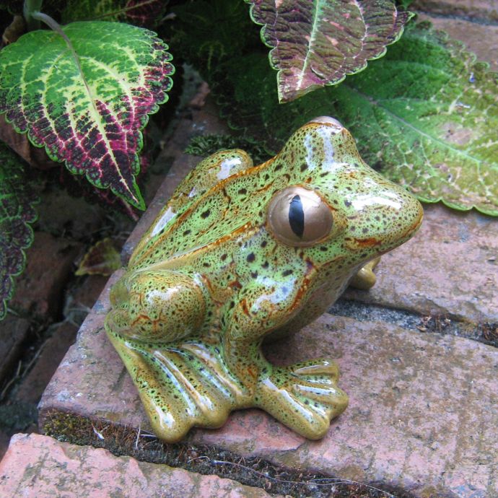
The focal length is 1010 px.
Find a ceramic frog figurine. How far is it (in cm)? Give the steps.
Location: (252, 280)
Edges: (149, 414), (354, 143)
Span in the image = sqrt((354 - 149)^2 + (414 - 143)^2) = 340 px
True span: about 13.5 cm
Depth = focal length * true span / span in the image = 1010 * 13.5 / 340 = 40.1 cm
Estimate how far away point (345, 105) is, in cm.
52.3
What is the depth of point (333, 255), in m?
0.384
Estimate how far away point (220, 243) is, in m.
0.400
